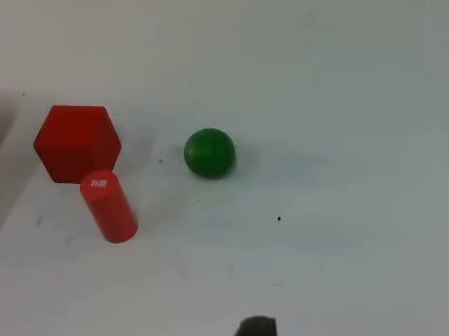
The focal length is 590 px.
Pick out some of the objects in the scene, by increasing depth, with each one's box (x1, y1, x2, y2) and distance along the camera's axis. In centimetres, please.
1. red cylinder: [80, 170, 138, 243]; 44.1 cm
2. red cube: [34, 105, 121, 183]; 49.1 cm
3. green ball: [184, 128, 236, 178]; 49.9 cm

